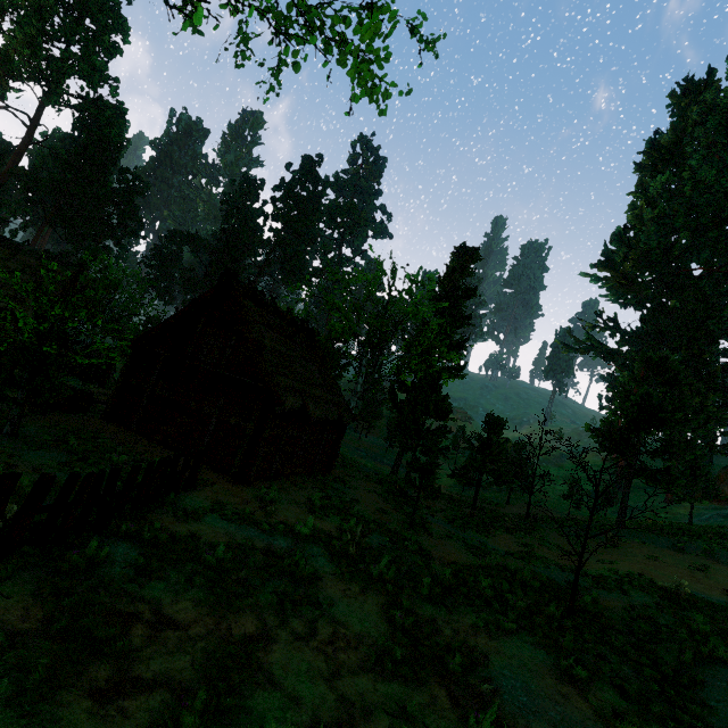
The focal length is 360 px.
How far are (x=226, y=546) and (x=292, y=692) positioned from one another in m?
4.12

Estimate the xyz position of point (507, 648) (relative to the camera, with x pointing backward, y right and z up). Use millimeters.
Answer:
(-7453, 2946, -5834)

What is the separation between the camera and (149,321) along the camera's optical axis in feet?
95.8

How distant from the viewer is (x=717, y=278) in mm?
52625

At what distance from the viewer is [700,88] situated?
5847 centimetres

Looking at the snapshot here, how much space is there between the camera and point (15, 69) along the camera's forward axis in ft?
143

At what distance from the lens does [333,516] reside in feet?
43.2

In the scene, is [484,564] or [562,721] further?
[484,564]

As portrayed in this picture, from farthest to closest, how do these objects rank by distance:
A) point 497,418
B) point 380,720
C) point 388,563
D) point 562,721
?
point 497,418 → point 388,563 → point 562,721 → point 380,720

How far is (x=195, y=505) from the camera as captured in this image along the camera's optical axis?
10102mm

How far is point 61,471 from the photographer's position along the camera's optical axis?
967cm

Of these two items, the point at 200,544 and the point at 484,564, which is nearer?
the point at 200,544

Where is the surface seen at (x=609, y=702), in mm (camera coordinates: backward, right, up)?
(-6543, 4406, -6083)

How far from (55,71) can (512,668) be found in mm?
71865

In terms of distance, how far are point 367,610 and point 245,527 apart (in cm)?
402

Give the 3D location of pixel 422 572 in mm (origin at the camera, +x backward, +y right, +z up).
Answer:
(-10477, 1686, -6008)

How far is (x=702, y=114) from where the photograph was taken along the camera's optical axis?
1901 inches

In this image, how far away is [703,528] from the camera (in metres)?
24.1

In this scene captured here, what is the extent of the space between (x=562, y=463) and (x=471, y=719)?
59591 mm

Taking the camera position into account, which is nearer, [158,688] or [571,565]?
[158,688]

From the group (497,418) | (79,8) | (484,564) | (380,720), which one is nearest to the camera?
(380,720)

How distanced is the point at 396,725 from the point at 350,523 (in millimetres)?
7113

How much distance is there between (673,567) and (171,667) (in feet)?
67.8
